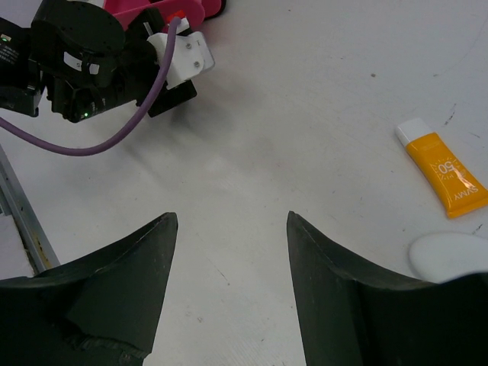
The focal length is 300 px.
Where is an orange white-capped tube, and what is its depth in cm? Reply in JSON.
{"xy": [461, 194], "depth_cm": 29.3}
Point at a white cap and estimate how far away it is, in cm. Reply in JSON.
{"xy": [410, 130], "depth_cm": 33.2}
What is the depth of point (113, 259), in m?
0.09
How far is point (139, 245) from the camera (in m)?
0.10
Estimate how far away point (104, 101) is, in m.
0.33
